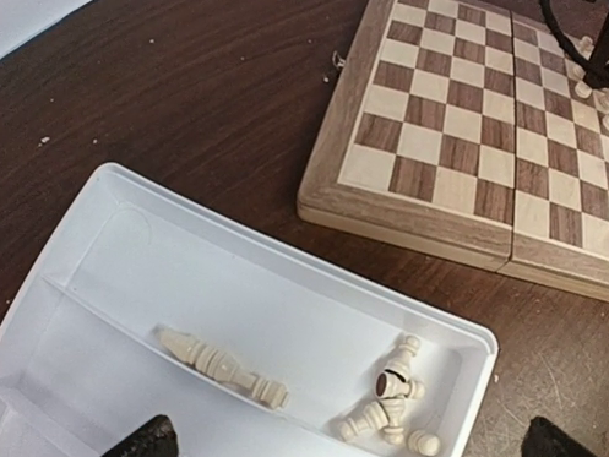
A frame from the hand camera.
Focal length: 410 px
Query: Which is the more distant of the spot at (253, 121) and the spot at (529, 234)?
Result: The spot at (253, 121) is deeper.
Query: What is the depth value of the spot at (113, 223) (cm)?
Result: Depth: 27.3 centimetres.
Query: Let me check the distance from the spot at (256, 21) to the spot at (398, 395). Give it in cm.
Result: It comes to 35.0 centimetres.
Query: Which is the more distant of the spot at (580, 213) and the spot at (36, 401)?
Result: That's the spot at (580, 213).
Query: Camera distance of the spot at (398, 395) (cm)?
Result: Estimated at 22.1 centimetres.
